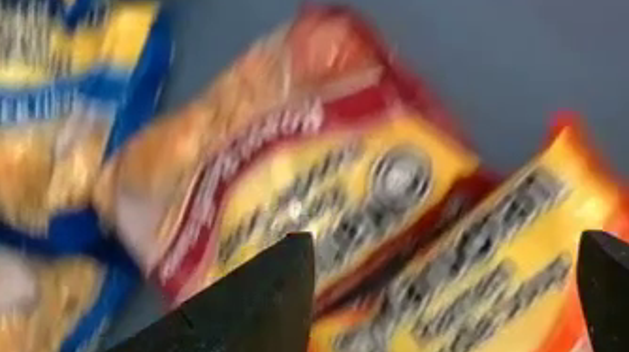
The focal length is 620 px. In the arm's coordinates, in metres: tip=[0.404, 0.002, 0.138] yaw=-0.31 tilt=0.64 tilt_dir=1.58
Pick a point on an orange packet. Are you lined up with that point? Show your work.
Orange packet: pixel (530, 334)
Where the gripper would land if lowered vertically: (505, 286)
Error right in the picture: about 0.007 m
Error up in the picture: about -0.015 m
Picture right, in the arm's axes = (cos(yaw), sin(yaw)) = (cos(-0.31), sin(-0.31)) = (0.952, -0.305)
Picture up, in the arm's axes = (-sin(yaw), cos(yaw)) = (0.305, 0.952)
Move = error right * picture right + error up * picture up = 0.007 * (0.952, -0.305) + (-0.015) * (0.305, 0.952) = (0.002, -0.016) m
Goal = tip + move = (0.404, 0.002) + (0.002, -0.016) = (0.406, -0.014) m
Length of the move = sqrt(0.002^2 + (-0.016)^2) = 0.016 m
Lined up (within 0.02 m)? 0.016 < 0.02, so yes
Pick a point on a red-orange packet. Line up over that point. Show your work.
Red-orange packet: pixel (283, 192)
Where the gripper would land if lowered vertically: (505, 286)
Error right in the picture: about -0.079 m
Error up in the picture: about 0.034 m
Picture right, in the arm's axes = (cos(yaw), sin(yaw)) = (cos(-0.31), sin(-0.31)) = (0.952, -0.305)
Picture up, in the arm's axes = (-sin(yaw), cos(yaw)) = (0.305, 0.952)
Move = error right * picture right + error up * picture up = -0.079 * (0.952, -0.305) + 0.034 * (0.305, 0.952) = (-0.065, 0.056) m
Goal = tip + move = (0.404, 0.002) + (-0.065, 0.056) = (0.339, 0.058) m
Length of the move = sqrt((-0.065)^2 + 0.056^2) = 0.086 m
Lined up to begin with (within 0.02 m)? 0.086 >= 0.02, so no
